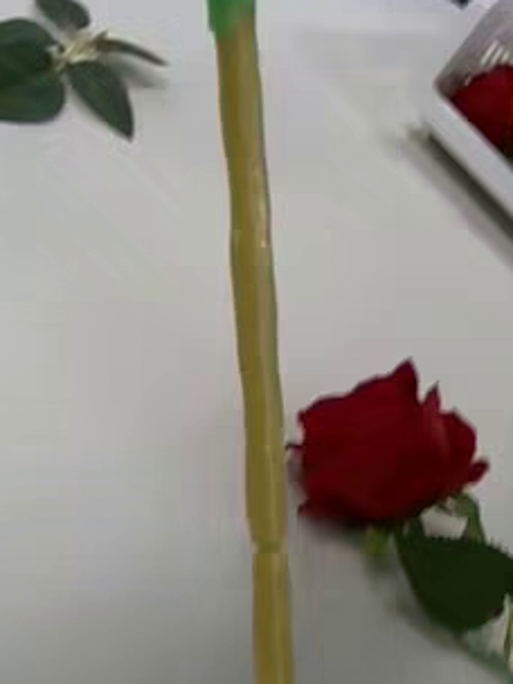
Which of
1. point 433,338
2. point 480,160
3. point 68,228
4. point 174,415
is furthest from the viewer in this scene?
point 480,160

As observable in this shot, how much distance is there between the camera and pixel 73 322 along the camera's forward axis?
39.3cm

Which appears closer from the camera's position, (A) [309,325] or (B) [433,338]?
(A) [309,325]

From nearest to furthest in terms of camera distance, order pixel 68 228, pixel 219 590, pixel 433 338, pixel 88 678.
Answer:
1. pixel 88 678
2. pixel 219 590
3. pixel 68 228
4. pixel 433 338

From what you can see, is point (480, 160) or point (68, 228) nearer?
point (68, 228)

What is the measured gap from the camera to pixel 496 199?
764 millimetres

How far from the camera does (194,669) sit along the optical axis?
0.31 m

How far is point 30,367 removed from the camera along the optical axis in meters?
0.36

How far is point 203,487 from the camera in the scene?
36.8 cm

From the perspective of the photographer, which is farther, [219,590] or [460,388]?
[460,388]

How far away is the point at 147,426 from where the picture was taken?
1.227ft

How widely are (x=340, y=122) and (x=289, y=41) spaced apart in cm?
9.6

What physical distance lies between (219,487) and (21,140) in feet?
0.69

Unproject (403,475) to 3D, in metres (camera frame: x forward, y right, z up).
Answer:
(0.365, 0.062, -0.056)

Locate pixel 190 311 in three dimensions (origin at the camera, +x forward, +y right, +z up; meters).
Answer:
(0.441, -0.032, 0.014)

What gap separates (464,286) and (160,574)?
37.2 centimetres

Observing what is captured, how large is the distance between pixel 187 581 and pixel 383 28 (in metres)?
0.70

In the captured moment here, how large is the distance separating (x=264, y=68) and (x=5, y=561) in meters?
0.48

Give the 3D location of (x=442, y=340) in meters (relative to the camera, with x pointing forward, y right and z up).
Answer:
(0.557, 0.117, 0.000)

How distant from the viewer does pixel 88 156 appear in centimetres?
48.2

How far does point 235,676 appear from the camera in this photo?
314 millimetres

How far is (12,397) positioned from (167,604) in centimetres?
10.1

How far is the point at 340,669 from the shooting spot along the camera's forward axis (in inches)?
13.41
